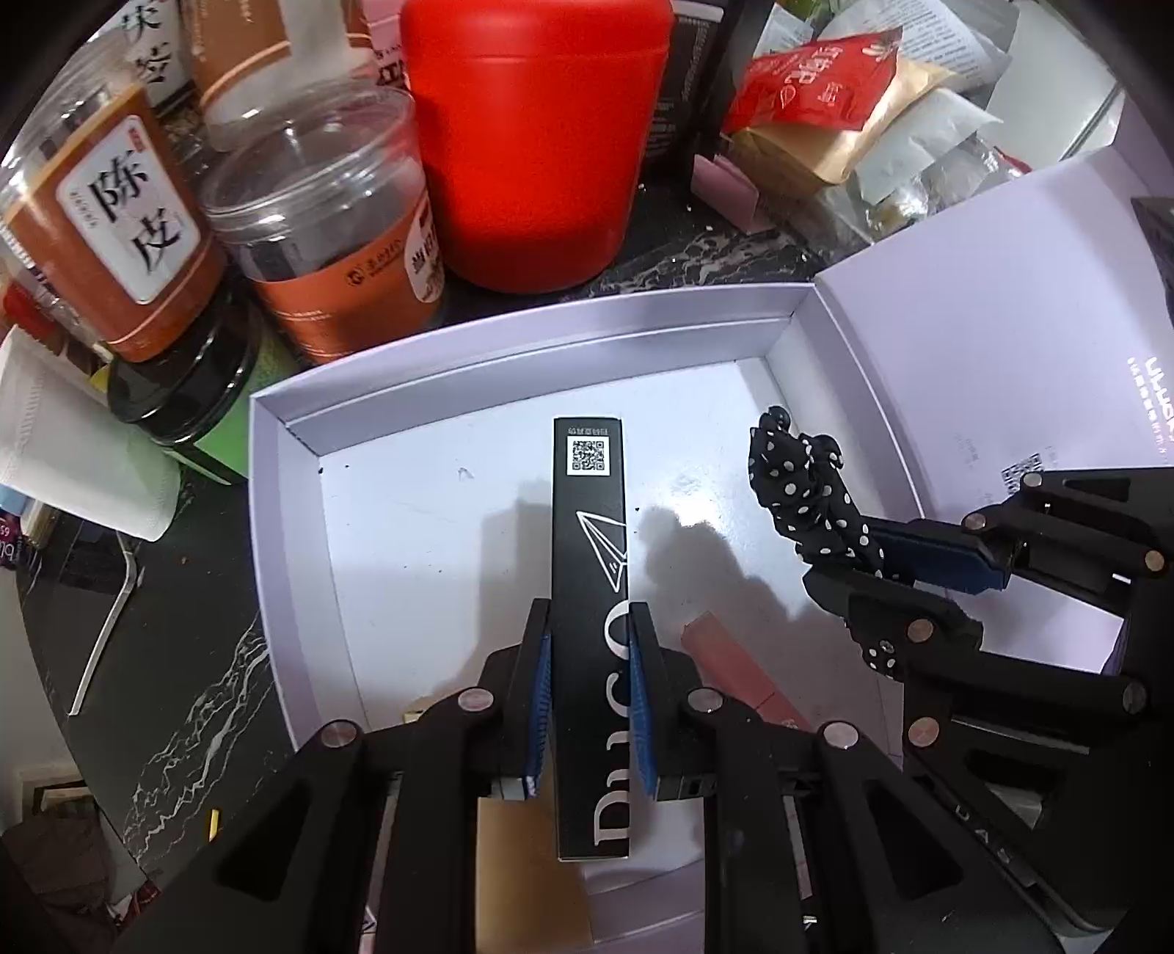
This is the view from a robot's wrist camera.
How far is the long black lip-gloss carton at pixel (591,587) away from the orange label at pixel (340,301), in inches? Looks like 5.2 inches.
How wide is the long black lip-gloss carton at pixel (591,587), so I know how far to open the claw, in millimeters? 18 millimeters wide.
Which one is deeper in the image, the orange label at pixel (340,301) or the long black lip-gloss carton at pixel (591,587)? Probably the orange label.
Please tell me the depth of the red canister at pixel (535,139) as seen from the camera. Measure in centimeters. It's 11.9 centimeters away.
